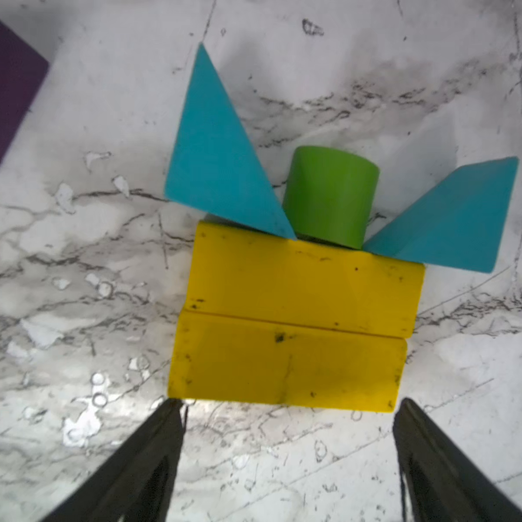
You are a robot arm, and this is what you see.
In the photo, the green stub is found to the right of the gripper.
The scene depth at the green stub is 10.5 centimeters.
From the hand camera's perspective, the green stub is offset from the gripper centerline by 5.7 centimeters up.
